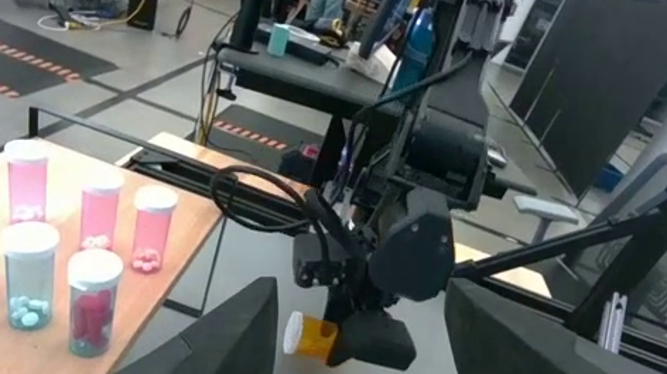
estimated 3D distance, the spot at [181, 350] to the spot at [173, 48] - 4243mm
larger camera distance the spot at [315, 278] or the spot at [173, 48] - the spot at [173, 48]
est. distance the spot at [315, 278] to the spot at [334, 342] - 100mm
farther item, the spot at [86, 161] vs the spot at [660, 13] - the spot at [660, 13]
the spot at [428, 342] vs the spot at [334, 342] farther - the spot at [428, 342]
